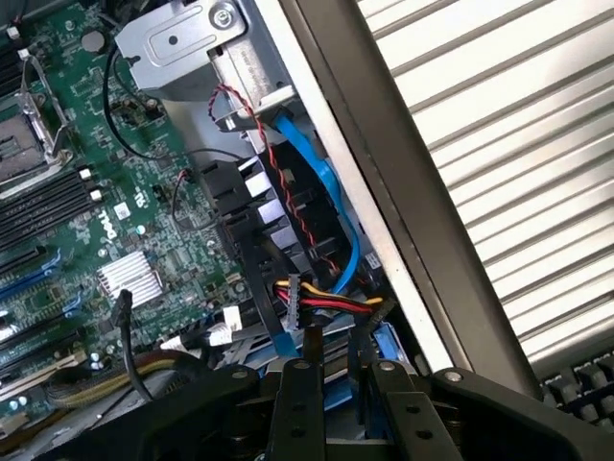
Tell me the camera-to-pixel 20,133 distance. That's 339 mm.
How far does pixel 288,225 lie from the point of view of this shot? 260 mm, roughly.
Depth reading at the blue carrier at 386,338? I'd estimate 197 mm.
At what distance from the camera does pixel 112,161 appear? Maybe 342 mm.
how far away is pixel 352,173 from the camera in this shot That's 187 mm.
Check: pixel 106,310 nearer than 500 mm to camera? Yes.
